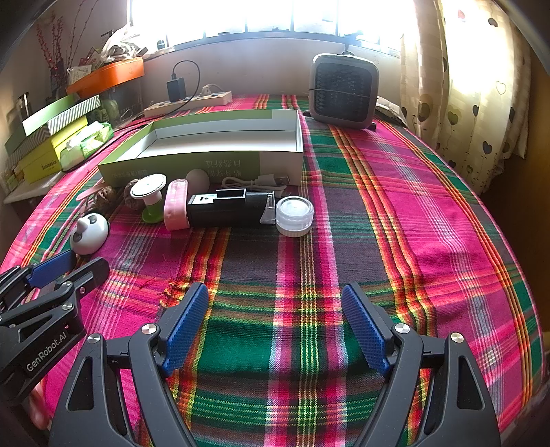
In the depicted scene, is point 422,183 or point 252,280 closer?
point 252,280

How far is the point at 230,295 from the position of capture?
0.122m

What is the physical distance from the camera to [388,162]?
242mm

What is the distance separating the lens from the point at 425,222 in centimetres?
16.5

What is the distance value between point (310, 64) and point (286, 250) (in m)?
0.628

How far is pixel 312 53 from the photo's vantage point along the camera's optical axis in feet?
1.520

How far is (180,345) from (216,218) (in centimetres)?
10.0

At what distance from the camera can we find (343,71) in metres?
0.256

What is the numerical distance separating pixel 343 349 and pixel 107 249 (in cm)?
19.6

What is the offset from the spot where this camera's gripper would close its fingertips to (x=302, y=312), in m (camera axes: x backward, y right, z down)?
(0.015, 0.015, 0.010)

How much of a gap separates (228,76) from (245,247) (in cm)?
63.8

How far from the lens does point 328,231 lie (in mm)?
158

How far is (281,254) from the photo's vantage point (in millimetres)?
144

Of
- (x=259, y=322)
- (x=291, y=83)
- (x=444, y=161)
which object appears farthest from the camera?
(x=291, y=83)

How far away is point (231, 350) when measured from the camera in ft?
0.320

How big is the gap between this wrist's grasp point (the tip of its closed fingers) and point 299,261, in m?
0.025

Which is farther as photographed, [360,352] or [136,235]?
[136,235]

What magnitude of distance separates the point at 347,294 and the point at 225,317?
0.069 m

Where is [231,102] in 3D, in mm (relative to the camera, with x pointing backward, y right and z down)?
(-473, -109, -333)

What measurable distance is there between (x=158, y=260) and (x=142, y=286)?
0.024 meters

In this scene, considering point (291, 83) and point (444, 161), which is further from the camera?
point (291, 83)

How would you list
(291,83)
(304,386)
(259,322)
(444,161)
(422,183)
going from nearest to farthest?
(304,386) < (259,322) < (422,183) < (444,161) < (291,83)

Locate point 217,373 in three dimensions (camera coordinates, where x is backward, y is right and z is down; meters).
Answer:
(-0.088, -0.029, 0.073)

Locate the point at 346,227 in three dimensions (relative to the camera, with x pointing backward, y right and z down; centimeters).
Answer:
(-16.1, 5.8, -0.2)

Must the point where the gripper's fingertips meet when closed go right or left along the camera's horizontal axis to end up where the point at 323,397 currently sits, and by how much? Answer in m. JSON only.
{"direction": "right", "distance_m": 0.024}

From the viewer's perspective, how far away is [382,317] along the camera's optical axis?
0.250 ft

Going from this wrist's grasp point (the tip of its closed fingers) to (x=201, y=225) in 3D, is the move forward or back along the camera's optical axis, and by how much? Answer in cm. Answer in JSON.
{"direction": "forward", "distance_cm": 2.7}
